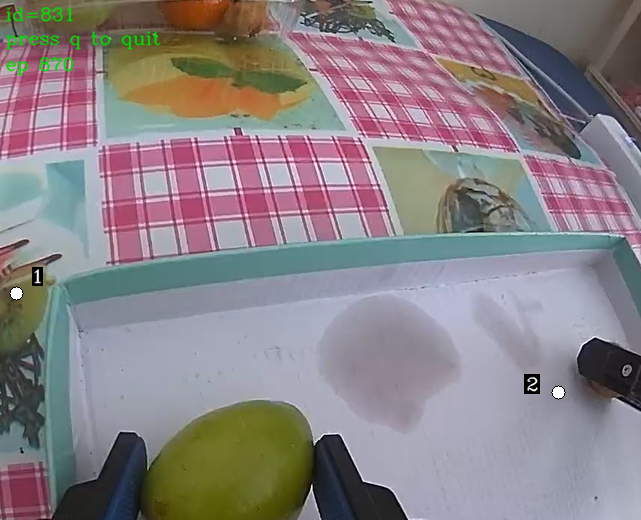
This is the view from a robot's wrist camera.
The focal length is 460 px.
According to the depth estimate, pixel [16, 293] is 13.4 centimeters from the camera.
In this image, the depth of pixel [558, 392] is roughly 18.9 centimeters.
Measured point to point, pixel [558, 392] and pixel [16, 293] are 23.0 centimeters apart.
